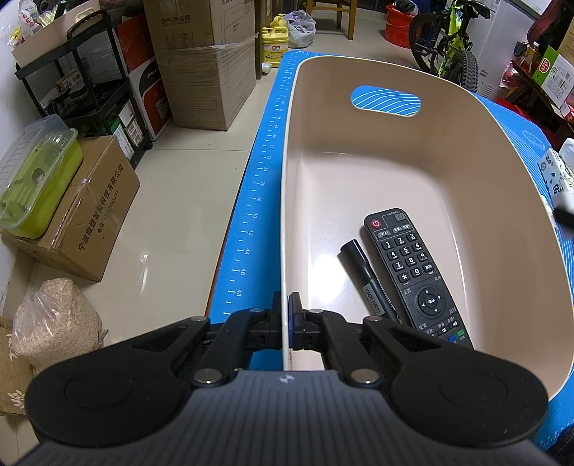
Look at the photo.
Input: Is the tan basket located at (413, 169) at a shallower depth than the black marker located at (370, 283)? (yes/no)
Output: No.
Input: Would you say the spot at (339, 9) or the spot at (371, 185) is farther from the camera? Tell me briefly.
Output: Looks like the spot at (339, 9).
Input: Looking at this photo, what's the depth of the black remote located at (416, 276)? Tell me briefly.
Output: Close to 210 mm.
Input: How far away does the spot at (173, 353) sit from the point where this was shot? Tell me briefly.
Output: 64 mm from the camera.
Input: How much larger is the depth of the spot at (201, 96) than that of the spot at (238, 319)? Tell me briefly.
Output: 758 mm.
